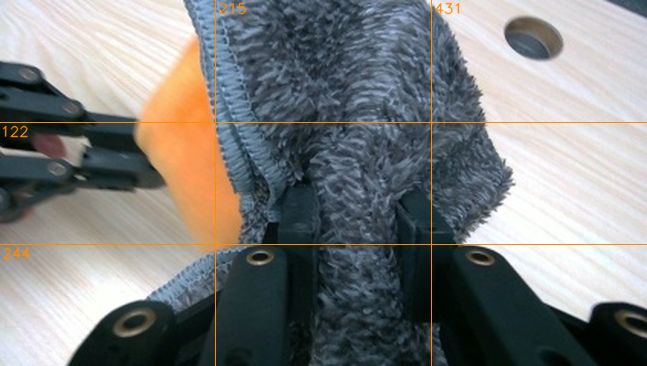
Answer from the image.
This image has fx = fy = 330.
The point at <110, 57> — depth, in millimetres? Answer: roughly 261mm
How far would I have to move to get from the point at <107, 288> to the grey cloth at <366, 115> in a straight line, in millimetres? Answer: roughly 195mm
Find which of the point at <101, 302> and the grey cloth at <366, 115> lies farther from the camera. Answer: the point at <101, 302>
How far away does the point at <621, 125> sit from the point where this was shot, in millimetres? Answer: roughly 253mm
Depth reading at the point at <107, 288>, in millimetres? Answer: roughly 196mm
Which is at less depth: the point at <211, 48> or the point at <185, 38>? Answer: the point at <211, 48>
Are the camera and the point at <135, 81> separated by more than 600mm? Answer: nope
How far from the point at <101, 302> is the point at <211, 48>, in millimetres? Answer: roughly 185mm
